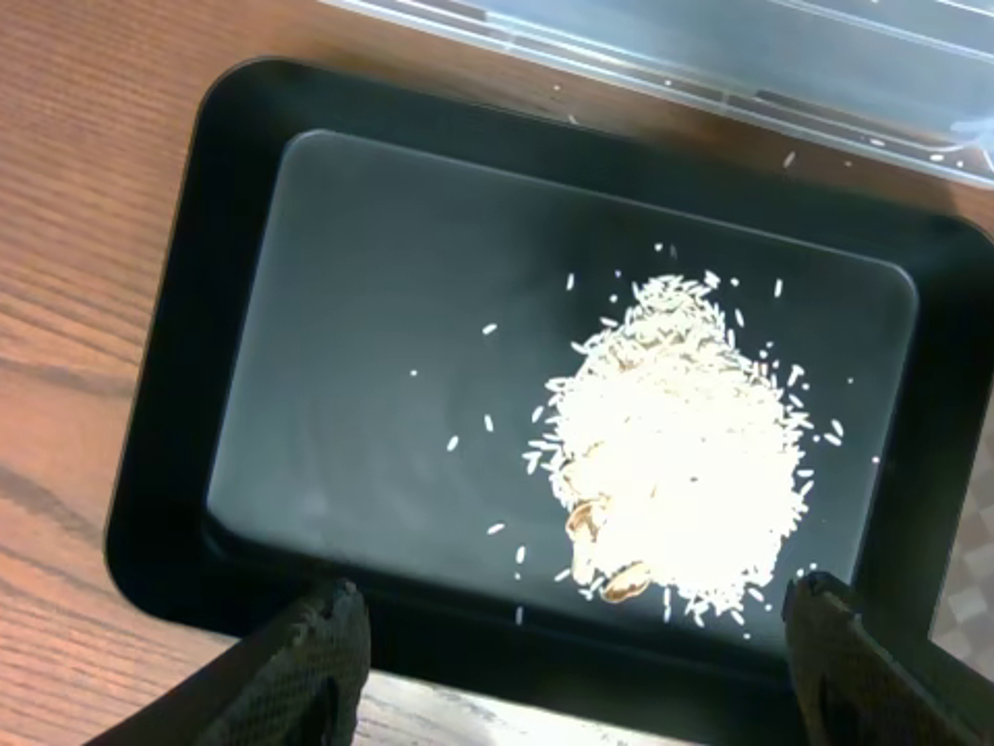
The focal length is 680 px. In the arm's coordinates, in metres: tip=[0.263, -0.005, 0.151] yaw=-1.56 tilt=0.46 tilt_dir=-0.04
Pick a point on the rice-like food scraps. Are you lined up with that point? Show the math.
Rice-like food scraps: pixel (680, 444)
Going straight down, the gripper lands at: (557, 466)
Offset right in the image: about 0.046 m
Offset up in the image: about 0.009 m
Image right, in the arm's axes = (cos(yaw), sin(yaw)) = (cos(-1.56), sin(-1.56)) = (0.011, -1.000)
Image up, in the arm's axes = (-sin(yaw), cos(yaw)) = (1.000, 0.011)
Move = offset right * image right + offset up * image up = 0.046 * (0.011, -1.000) + 0.009 * (1.000, 0.011) = (0.010, -0.046) m
New position = tip + move = (0.263, -0.005) + (0.010, -0.046) = (0.273, -0.051) m
Length of the move = sqrt(0.010^2 + (-0.046)^2) = 0.047 m
Lined up (within 0.02 m)? 0.047 >= 0.02, so no
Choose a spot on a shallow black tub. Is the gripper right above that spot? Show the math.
Shallow black tub: pixel (361, 311)
Going straight down, the gripper lands at: (557, 466)
Offset right in the image: about -0.074 m
Offset up in the image: about 0.058 m
Image right, in the arm's axes = (cos(yaw), sin(yaw)) = (cos(-1.56), sin(-1.56)) = (0.011, -1.000)
Image up, in the arm's axes = (-sin(yaw), cos(yaw)) = (1.000, 0.011)
Move = offset right * image right + offset up * image up = -0.074 * (0.011, -1.000) + 0.058 * (1.000, 0.011) = (0.057, 0.075) m
New position = tip + move = (0.263, -0.005) + (0.057, 0.075) = (0.320, 0.070) m
Length of the move = sqrt(0.057^2 + 0.075^2) = 0.094 m
Lined up (within 0.02 m)? 0.094 >= 0.02, so no
